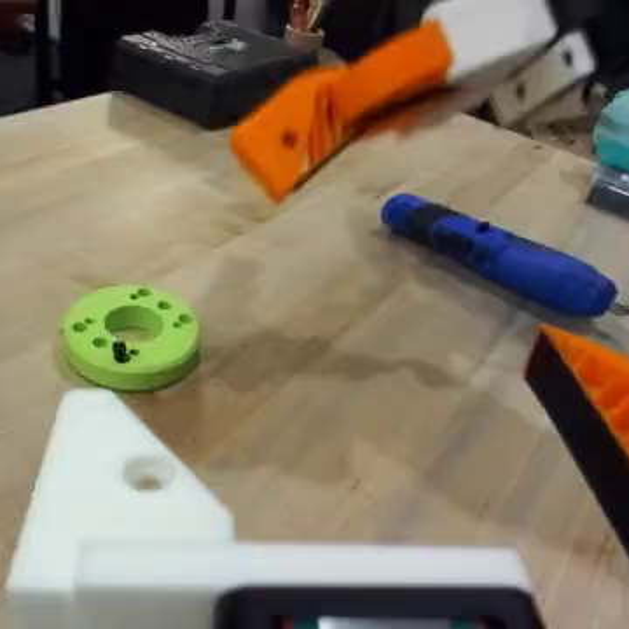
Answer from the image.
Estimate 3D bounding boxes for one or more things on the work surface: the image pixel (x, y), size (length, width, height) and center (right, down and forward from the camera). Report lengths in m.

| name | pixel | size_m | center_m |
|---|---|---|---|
| green round disc | [137, 338] | [0.083, 0.080, 0.025] | [-0.117, 0.017, 0.398] |

